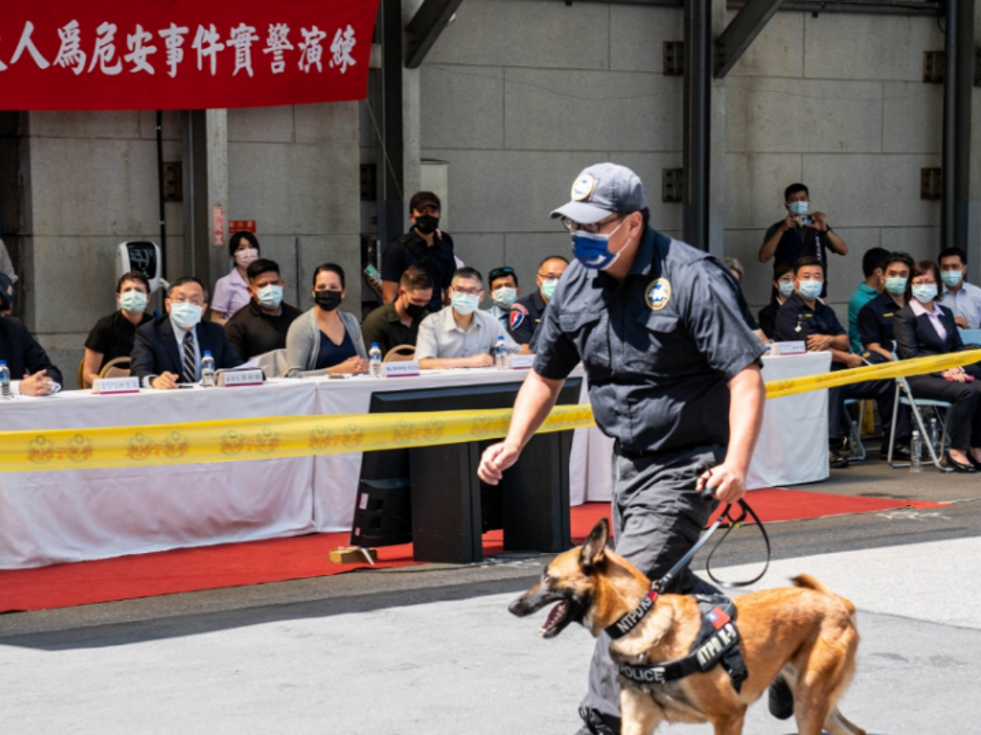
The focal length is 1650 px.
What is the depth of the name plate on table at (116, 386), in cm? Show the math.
Edges: (91, 388), (140, 386)
Actual size ≈ 27.5 cm
Size in pixels = √((140 − 91)² + (388 − 386)²) = 49 px
Depth = focal length × actual size ÷ size in pixels = 1650 × 27.5 ÷ 49 = 926.0 cm
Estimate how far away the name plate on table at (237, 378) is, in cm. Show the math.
Edges: (216, 378), (264, 375)
Actual size ≈ 28.6 cm
Size in pixels = √((264 − 216)² + (378 − 375)²) = 48 px
Depth = focal length × actual size ÷ size in pixels = 1650 × 28.6 ÷ 48 = 983.1 cm
